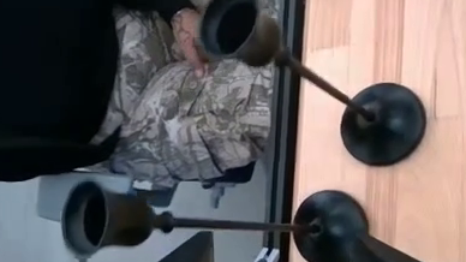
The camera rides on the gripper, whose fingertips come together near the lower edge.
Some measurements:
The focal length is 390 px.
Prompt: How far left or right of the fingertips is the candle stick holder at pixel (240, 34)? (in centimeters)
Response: left 1.5

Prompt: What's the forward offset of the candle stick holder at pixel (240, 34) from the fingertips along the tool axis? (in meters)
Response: 0.080

